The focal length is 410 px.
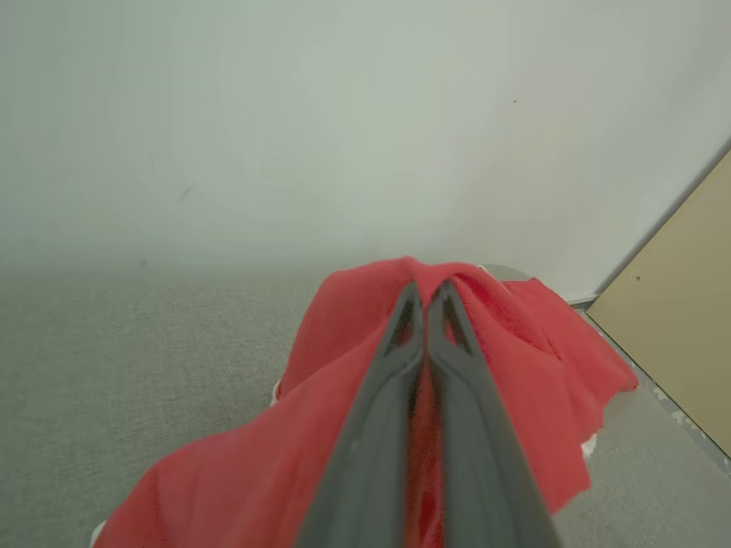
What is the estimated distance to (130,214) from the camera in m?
0.418

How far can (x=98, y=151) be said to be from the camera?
0.373 metres

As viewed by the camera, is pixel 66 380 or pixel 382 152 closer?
pixel 66 380

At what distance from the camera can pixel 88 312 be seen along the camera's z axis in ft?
1.007

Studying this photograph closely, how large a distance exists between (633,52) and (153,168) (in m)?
0.673

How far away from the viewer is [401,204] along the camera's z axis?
58.6 cm

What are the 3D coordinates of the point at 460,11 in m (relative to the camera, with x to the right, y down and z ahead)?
(0.101, -0.283, 0.424)

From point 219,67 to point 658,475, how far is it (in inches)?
23.76

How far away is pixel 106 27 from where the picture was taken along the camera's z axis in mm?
325

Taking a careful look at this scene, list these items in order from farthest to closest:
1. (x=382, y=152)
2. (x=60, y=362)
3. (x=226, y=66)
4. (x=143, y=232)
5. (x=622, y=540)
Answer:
(x=382, y=152) > (x=143, y=232) > (x=226, y=66) > (x=622, y=540) > (x=60, y=362)

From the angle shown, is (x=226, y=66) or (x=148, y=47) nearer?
(x=148, y=47)

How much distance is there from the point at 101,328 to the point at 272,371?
0.118 m

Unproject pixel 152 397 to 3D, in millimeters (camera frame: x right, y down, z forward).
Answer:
(-130, 76, 262)

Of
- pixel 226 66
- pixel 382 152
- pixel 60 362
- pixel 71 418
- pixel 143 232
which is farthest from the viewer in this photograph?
pixel 382 152

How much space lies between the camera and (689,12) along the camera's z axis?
0.530 m

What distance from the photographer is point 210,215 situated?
1.507ft

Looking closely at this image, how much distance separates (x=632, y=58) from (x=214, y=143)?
0.618 m

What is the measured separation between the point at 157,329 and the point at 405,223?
0.386 metres

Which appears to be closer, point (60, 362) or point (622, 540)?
point (60, 362)

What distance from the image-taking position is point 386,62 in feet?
1.457

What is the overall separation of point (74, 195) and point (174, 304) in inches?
5.79

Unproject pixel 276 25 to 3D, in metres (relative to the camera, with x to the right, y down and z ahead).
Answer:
(-0.080, -0.226, 0.379)

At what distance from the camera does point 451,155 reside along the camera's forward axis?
0.557m
